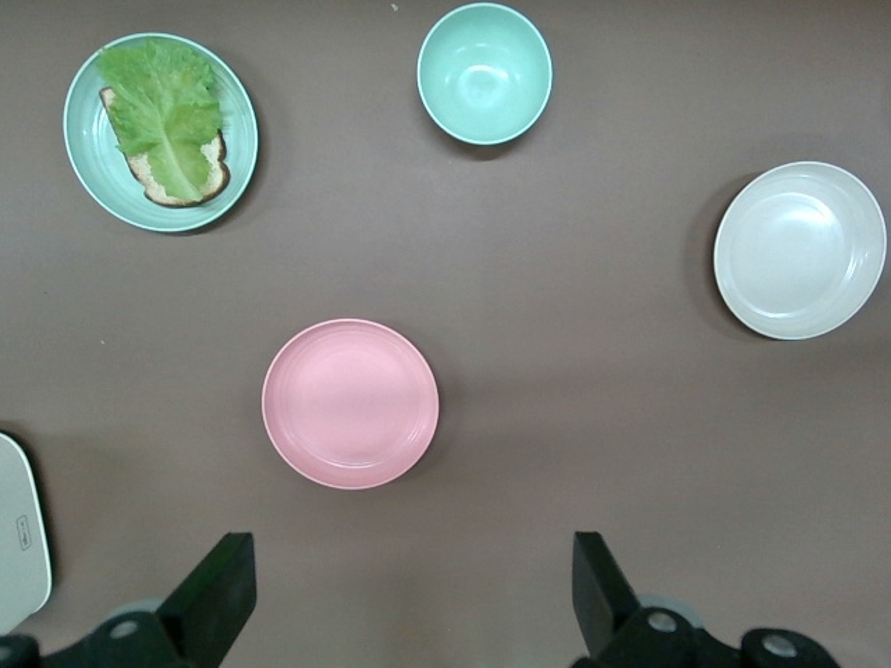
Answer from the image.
the depth at the pink plate? No need to be exact.

624 mm.

